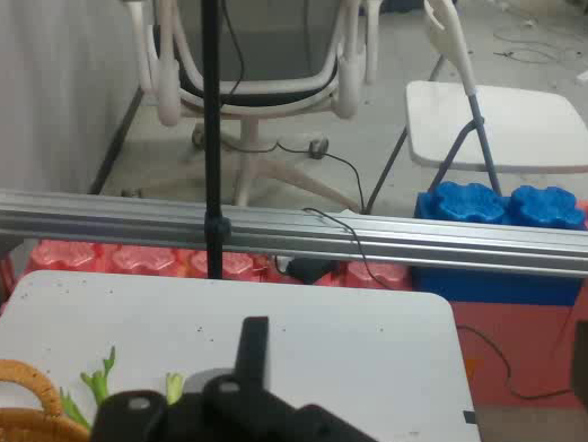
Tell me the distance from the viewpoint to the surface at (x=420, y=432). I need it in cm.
74.6
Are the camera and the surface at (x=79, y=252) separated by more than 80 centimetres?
Yes.
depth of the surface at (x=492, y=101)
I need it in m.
1.659
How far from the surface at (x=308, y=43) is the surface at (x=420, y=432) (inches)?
41.1
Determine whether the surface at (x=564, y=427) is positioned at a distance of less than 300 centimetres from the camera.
Yes.
